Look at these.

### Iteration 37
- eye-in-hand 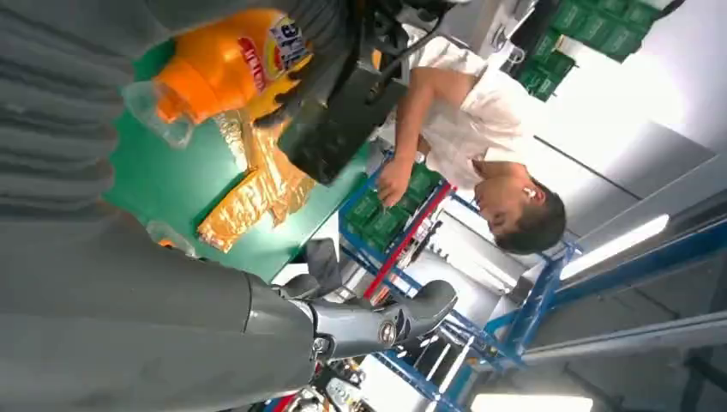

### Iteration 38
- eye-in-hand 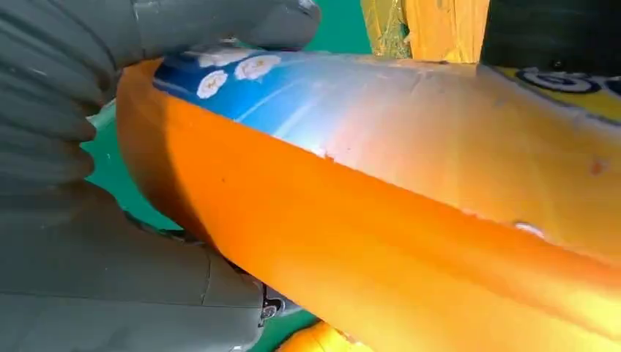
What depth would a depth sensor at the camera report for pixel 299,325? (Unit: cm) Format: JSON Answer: {"estimate_cm": 40.2}
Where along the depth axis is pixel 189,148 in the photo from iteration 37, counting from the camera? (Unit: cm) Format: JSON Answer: {"estimate_cm": 43.0}
